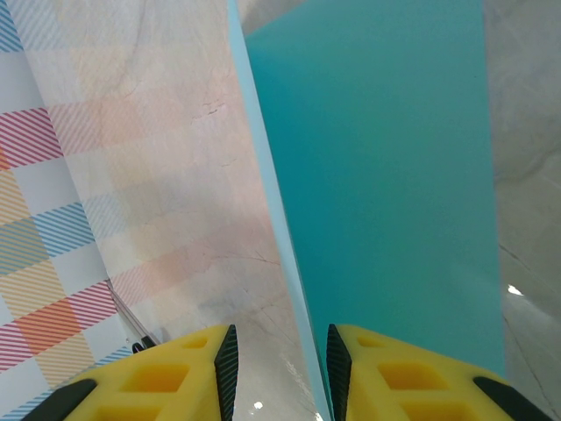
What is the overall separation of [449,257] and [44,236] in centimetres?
71.2

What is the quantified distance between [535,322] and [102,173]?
16.43 inches

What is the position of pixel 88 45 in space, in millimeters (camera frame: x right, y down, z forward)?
(-154, -136, 279)

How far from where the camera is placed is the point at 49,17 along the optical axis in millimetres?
341

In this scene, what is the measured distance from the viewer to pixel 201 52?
0.160m

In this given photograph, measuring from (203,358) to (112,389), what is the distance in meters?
0.018

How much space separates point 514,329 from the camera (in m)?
0.093

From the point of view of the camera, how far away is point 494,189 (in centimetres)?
8.4

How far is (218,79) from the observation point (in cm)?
15.7

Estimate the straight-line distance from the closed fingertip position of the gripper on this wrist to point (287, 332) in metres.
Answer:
0.103

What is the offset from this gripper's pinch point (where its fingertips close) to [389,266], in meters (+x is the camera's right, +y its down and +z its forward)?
(0.037, -0.017, 0.024)

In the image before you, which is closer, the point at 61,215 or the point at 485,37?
the point at 485,37

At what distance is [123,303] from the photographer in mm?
639

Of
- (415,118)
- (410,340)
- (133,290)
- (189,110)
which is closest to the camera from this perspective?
(415,118)

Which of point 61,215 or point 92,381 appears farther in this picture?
point 61,215

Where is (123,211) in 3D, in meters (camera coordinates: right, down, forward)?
(-0.172, 0.000, 0.384)

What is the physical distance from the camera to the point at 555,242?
7.8 cm

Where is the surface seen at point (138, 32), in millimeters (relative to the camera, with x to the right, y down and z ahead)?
(-81, -106, 202)

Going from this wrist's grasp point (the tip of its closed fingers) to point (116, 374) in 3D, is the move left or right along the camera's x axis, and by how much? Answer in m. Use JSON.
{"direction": "left", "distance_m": 0.032}

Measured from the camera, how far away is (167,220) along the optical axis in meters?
0.278

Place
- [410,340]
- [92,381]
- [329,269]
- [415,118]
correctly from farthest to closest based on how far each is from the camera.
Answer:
[329,269] → [410,340] → [415,118] → [92,381]

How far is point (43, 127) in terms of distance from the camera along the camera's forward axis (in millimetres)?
596

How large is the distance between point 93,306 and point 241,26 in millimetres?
737

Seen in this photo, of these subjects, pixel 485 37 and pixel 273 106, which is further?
pixel 273 106

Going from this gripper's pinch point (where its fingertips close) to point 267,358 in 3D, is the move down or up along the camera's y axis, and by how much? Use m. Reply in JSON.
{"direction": "down", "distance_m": 0.061}

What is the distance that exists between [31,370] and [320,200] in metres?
0.780

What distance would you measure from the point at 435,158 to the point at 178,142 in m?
0.161
